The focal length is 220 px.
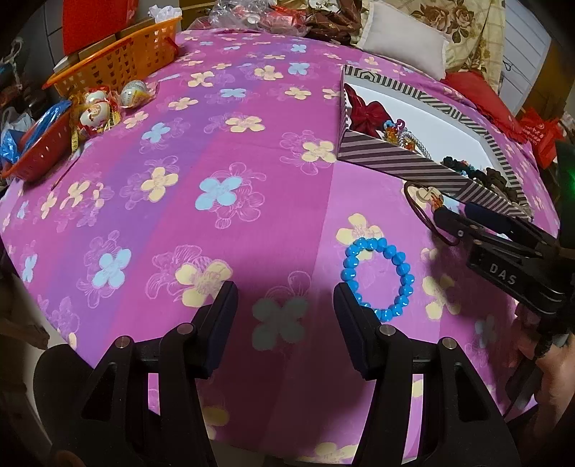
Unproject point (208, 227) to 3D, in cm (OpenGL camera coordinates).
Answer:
(-5.7, 0.6, -16.0)

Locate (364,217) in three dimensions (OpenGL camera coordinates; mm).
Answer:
(67, 15, -176)

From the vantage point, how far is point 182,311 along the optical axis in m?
0.129

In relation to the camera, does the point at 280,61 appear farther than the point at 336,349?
Yes

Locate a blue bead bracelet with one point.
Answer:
[350,266]

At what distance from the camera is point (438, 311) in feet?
0.461

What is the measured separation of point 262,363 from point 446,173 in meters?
0.232

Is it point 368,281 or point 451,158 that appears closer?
point 368,281

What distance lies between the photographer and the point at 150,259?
0.143 m

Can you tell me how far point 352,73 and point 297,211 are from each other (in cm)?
29.8

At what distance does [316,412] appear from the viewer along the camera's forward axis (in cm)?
10.5

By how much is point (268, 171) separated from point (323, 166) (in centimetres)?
5.2

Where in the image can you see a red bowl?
(43, 147)

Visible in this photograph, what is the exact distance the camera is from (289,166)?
0.641 ft

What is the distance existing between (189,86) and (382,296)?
37.7cm

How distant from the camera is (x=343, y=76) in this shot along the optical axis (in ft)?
0.852

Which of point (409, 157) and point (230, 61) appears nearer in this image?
point (409, 157)

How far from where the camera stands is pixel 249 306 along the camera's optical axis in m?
0.136

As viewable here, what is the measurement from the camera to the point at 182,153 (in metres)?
0.196

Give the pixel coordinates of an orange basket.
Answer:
[118,61]
